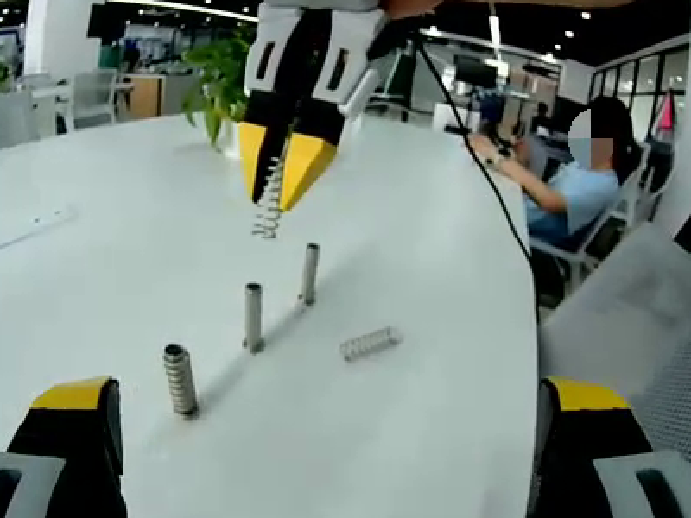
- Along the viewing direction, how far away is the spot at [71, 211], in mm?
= 412
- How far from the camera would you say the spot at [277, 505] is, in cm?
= 17.0
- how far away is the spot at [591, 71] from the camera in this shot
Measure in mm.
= 4292
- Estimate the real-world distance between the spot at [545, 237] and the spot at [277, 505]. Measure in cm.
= 110.7
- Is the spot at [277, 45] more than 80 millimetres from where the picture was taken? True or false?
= True
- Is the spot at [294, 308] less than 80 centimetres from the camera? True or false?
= True
